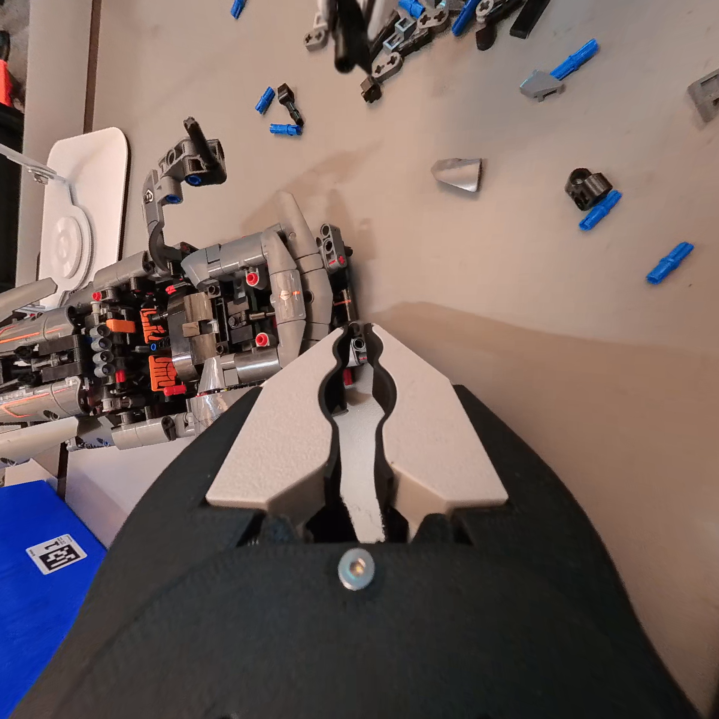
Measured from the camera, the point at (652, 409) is 11.5 centimeters away.
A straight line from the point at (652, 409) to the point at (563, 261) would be 6.7 centimeters long.
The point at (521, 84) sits 13.1 centimeters from the camera.
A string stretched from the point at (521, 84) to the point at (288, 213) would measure 11.7 centimeters.
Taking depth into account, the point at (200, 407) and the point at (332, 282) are 9.9 centimeters apart.
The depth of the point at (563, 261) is 12.8 centimeters.
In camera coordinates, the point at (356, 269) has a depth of 17.2 centimeters.
